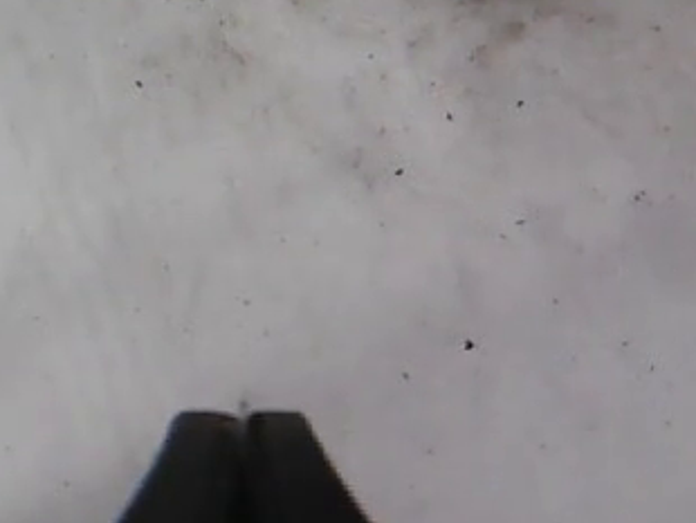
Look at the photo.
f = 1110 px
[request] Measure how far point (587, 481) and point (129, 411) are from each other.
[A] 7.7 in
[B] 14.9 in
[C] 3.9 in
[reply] C
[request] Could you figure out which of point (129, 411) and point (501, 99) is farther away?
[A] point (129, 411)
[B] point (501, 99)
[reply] B
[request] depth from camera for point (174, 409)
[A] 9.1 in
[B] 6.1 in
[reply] A
